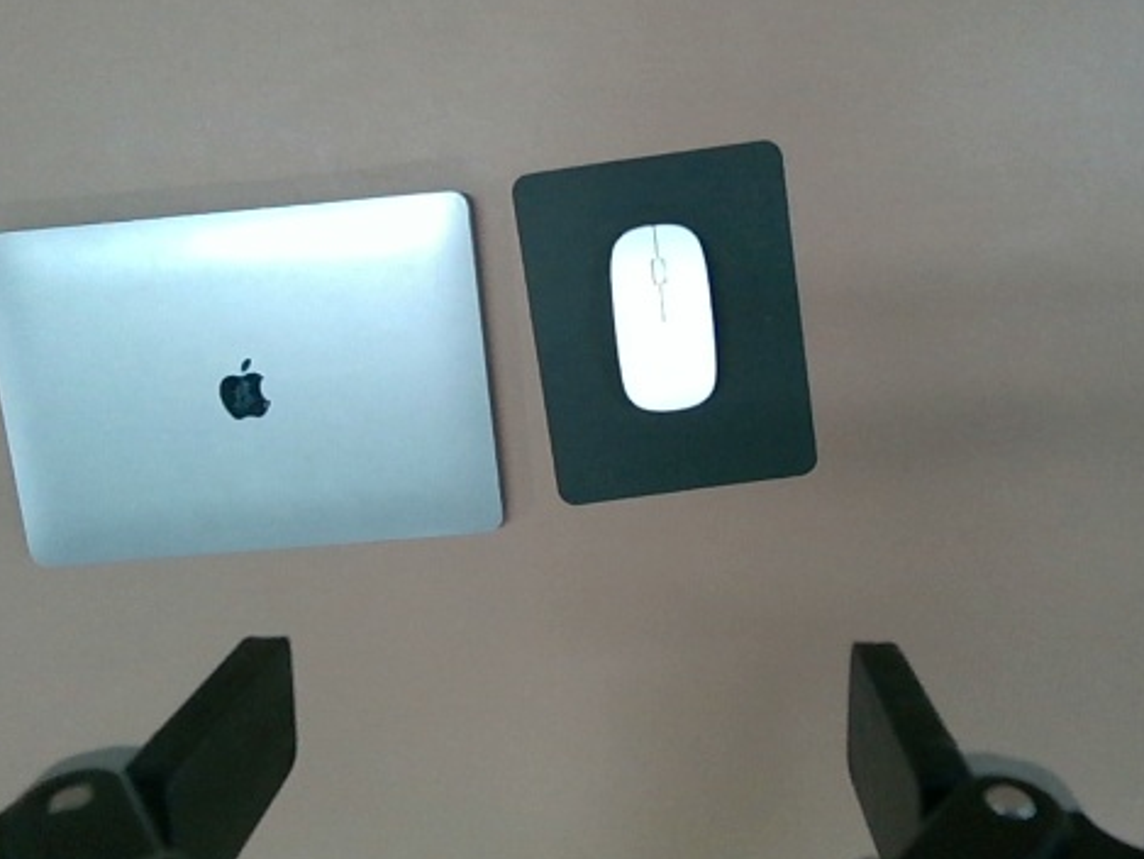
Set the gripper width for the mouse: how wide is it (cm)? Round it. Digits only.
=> 6
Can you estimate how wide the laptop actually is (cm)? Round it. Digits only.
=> 21
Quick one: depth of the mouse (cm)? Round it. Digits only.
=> 57
